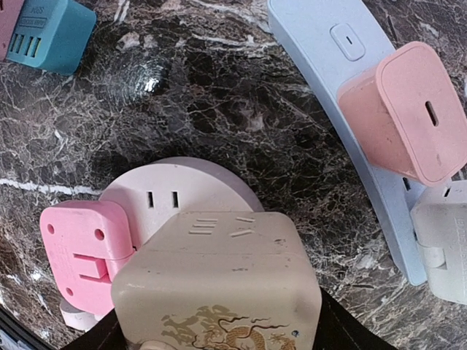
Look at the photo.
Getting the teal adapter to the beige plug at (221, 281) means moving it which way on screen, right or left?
right

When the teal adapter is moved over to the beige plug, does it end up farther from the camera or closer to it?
closer

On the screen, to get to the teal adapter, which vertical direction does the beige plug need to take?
up

